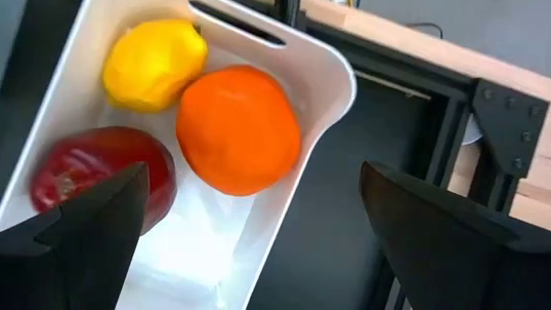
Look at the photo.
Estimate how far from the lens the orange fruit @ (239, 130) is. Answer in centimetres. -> 17.9 centimetres
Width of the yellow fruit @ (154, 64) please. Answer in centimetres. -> 5.8 centimetres
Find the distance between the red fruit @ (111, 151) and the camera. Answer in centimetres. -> 16.2 centimetres
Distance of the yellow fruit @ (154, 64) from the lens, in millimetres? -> 185 millimetres
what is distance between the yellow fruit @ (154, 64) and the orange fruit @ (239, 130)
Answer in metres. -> 0.060 metres
